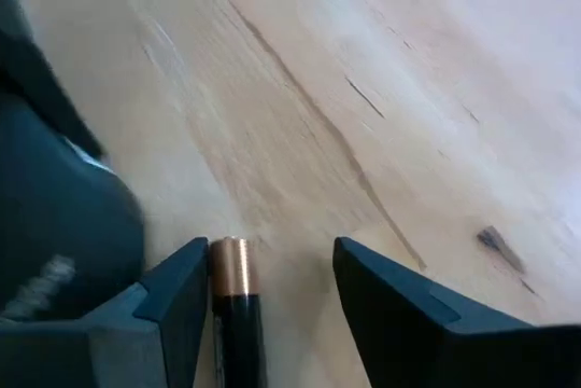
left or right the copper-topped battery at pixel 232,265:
Left
